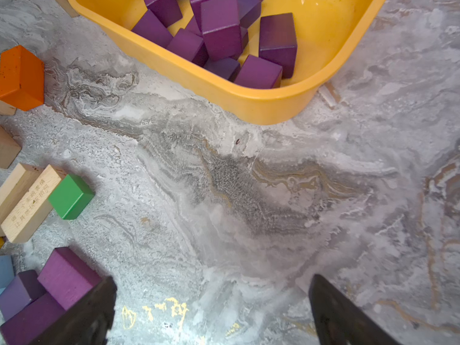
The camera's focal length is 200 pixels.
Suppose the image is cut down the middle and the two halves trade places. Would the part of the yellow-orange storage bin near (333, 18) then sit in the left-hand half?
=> Yes
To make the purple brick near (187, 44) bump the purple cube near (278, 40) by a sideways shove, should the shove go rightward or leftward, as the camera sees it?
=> Rightward
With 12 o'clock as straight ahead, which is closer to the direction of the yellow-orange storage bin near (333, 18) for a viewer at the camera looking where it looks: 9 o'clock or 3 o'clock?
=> 3 o'clock
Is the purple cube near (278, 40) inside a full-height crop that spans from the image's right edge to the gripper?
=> Yes
